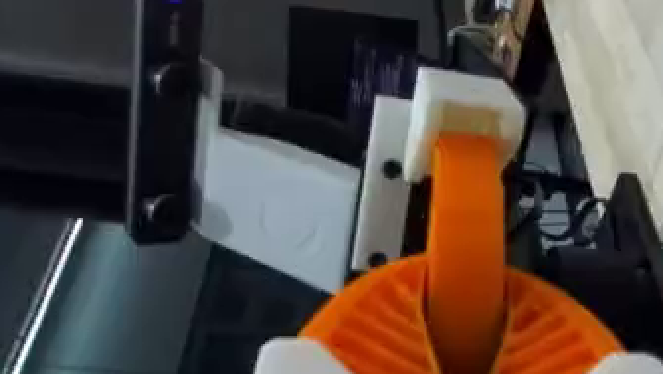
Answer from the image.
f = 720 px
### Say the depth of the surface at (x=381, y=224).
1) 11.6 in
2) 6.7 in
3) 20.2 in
1)

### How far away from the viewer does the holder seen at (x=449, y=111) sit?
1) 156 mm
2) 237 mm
2)

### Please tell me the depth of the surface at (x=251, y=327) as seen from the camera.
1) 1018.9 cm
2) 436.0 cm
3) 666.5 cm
2)

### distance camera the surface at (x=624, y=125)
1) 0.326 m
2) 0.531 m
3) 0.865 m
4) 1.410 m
2)

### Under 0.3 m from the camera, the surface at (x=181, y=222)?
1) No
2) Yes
1)

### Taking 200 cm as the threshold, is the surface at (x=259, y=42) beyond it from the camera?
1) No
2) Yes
2)

